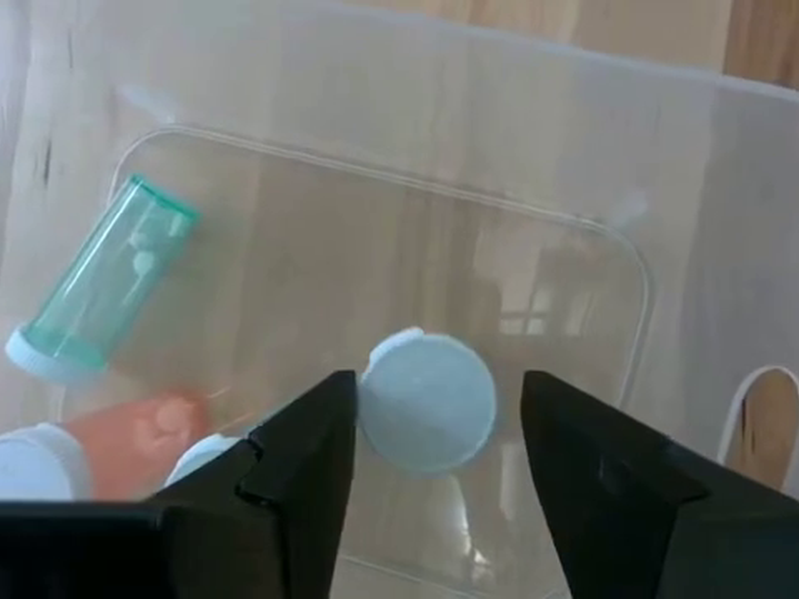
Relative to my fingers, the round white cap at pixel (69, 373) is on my left.
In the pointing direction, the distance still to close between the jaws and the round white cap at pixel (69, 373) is 4.2 cm.
